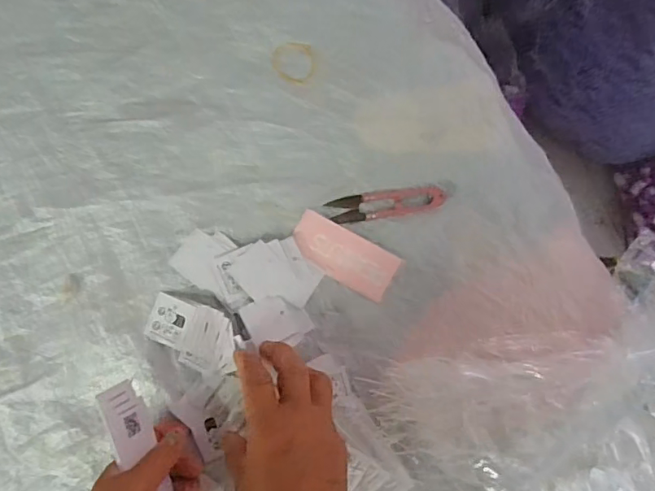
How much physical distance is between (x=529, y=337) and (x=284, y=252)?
218 millimetres

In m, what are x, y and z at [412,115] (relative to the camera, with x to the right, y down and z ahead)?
(0.075, -0.115, 0.450)

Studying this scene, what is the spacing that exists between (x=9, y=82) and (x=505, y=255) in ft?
1.505

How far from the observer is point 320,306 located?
44.5 cm

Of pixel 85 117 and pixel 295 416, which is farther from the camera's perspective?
pixel 85 117

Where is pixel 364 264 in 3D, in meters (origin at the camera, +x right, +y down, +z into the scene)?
(0.032, 0.017, 0.444)

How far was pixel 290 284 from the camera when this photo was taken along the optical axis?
0.442m

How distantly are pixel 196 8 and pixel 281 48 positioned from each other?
8.4cm

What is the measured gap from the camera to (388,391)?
0.418 meters

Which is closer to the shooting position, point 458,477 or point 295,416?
point 295,416

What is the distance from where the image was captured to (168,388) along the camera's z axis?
0.438 metres

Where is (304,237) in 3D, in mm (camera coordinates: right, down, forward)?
(-20, -7, 446)

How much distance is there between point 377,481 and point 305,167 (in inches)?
11.09

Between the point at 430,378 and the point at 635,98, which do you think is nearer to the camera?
the point at 430,378

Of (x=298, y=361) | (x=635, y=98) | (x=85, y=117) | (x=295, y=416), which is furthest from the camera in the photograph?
(x=635, y=98)

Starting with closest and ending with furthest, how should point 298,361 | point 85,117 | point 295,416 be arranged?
point 295,416 → point 298,361 → point 85,117

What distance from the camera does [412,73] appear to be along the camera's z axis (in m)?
0.453

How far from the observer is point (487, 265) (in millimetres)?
438

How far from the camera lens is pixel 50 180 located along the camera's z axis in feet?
1.427

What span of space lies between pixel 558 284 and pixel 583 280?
2.3 cm

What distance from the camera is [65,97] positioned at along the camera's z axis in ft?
1.426

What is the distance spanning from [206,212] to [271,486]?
229 millimetres

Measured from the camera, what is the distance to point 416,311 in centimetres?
43.8
